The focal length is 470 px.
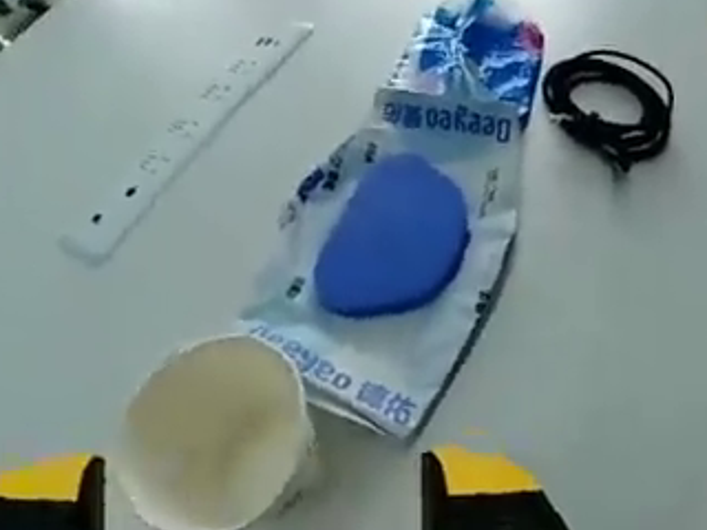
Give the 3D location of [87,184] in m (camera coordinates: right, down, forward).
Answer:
(-0.217, -0.067, 0.335)

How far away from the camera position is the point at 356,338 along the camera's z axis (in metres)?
0.23

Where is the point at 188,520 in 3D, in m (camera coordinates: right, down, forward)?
(-0.052, 0.087, 0.134)

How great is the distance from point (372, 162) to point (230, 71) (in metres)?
0.19

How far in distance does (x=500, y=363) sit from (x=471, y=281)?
0.04 m

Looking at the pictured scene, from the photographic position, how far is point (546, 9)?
15.00 inches

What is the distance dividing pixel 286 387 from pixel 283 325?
0.253ft

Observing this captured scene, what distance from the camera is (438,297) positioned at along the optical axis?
0.24 metres

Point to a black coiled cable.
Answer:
(610, 102)

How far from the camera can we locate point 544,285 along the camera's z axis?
0.24m

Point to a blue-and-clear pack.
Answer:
[401,232]

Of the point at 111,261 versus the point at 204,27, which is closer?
the point at 111,261

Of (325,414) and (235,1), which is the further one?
(235,1)

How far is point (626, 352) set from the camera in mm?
214

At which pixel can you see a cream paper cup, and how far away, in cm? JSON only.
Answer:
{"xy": [217, 436], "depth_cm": 17.1}

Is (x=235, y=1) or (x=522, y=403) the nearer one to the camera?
(x=522, y=403)

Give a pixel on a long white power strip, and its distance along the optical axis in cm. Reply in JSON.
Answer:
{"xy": [195, 138], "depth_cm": 34.2}

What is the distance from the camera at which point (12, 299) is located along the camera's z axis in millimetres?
283

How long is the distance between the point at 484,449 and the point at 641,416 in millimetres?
86

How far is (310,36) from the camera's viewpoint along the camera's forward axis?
396mm

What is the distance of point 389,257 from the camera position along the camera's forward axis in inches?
9.80

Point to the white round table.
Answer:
(692, 372)
